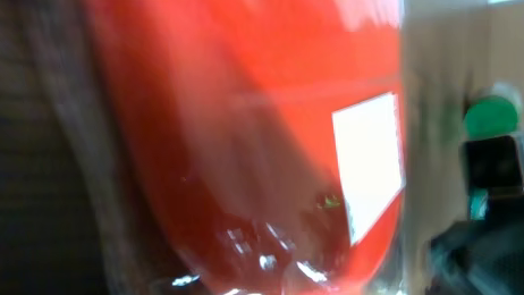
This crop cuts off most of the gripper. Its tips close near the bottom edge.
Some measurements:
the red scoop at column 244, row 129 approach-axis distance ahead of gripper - 58 mm
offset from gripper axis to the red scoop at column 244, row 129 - 26 mm to the left, 23 mm up
